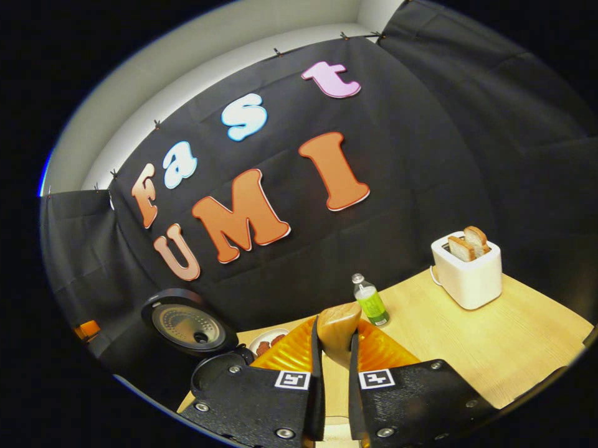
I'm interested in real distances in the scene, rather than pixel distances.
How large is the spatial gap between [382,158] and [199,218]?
79.1 centimetres

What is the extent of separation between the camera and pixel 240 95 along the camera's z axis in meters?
0.69

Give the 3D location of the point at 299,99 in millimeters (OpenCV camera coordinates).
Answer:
(-24, -558, 650)

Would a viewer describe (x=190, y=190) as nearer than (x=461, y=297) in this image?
No

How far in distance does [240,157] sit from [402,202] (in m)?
0.65

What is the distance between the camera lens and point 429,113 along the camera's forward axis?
0.55 m

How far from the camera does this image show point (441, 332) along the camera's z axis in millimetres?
312

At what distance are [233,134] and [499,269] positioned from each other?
1.00m

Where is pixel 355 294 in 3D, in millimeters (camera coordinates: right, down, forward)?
(145, 211, 480)

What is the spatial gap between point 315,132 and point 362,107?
0.22 meters

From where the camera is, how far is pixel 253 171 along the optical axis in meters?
0.72

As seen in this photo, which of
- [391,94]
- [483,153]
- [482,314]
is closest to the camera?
[482,314]

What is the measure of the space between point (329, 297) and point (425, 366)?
75.9 cm

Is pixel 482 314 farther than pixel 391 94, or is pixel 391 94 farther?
pixel 391 94

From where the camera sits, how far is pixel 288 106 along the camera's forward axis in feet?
2.17

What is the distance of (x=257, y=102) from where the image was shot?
68.1 centimetres

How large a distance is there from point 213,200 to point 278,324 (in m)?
0.70

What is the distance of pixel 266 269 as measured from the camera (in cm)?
78.9

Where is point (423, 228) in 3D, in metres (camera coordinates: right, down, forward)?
(0.458, 0.015, 0.636)

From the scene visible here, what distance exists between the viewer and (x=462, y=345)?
0.758ft

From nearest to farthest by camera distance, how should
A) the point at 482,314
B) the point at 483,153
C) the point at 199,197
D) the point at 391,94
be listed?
1. the point at 482,314
2. the point at 483,153
3. the point at 391,94
4. the point at 199,197

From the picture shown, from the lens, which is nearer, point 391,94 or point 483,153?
point 483,153

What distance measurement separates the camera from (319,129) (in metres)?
0.66
